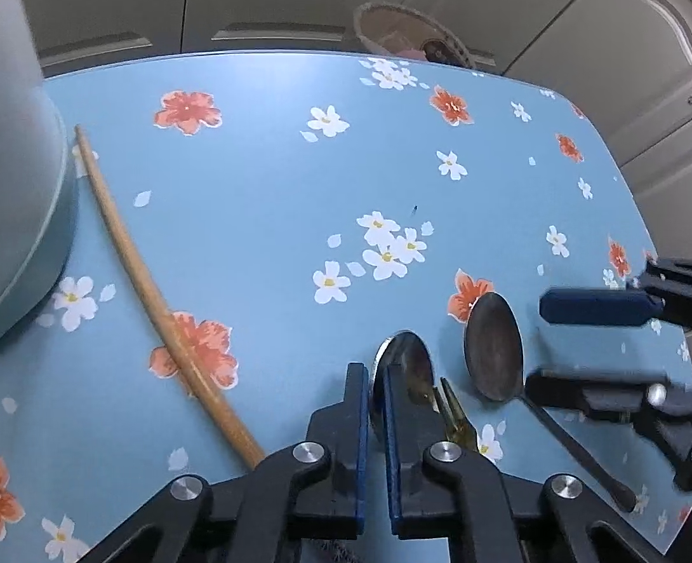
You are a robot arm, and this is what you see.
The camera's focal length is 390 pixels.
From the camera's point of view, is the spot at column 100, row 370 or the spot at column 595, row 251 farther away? the spot at column 595, row 251
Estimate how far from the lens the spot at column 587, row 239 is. approx. 22.0 cm
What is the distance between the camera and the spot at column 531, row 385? approx. 12.9 cm
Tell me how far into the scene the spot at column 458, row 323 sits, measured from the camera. approx. 16.1 cm
